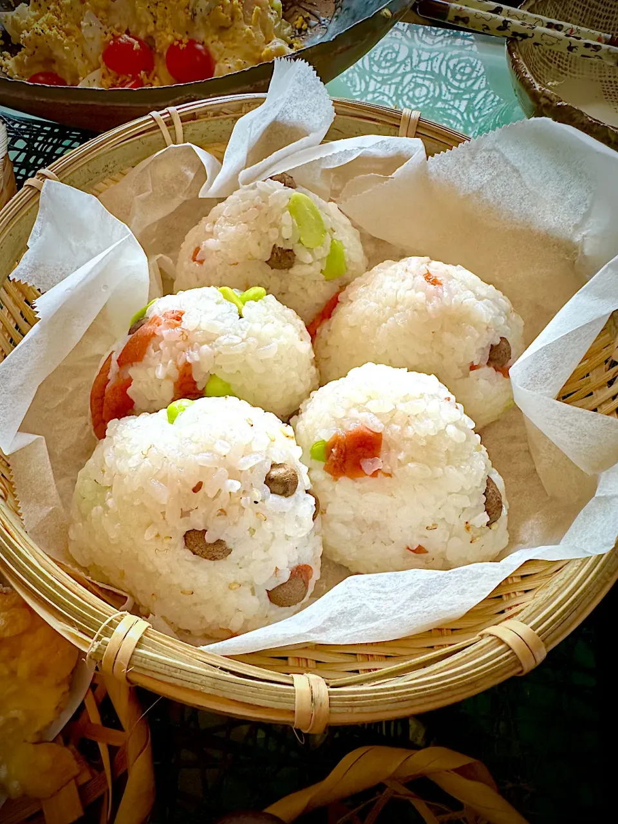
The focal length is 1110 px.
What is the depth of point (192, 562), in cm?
32.7
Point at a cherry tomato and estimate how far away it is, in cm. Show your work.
Position in the image: (129, 56)
Edges: (103, 50), (153, 61)
Apparent size = sqrt((153 - 103)^2 + (61 - 50)^2) = 51 px
Physical size: about 2.3 cm
Depth = focal length * physical size / apparent size = 1110 * 2.3 / 51 = 50.1 cm
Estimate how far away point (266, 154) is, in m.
0.42
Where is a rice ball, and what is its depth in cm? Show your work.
Position in the image: (200, 515)
Edges: (89, 461), (319, 575)
Apparent size = sqrt((319 - 89)^2 + (575 - 461)^2) = 257 px
Physical size: about 7.6 cm
Depth = focal length * physical size / apparent size = 1110 * 7.6 / 257 = 32.8 cm
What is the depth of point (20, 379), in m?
0.35
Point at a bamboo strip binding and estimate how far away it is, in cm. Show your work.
Position in the image: (520, 643)
Edges: (497, 624), (541, 661)
Apparent size = sqrt((541 - 497)^2 + (661 - 624)^2) = 57 px
Physical size: about 1.6 cm
Depth = focal length * physical size / apparent size = 1110 * 1.6 / 57 = 31.2 cm
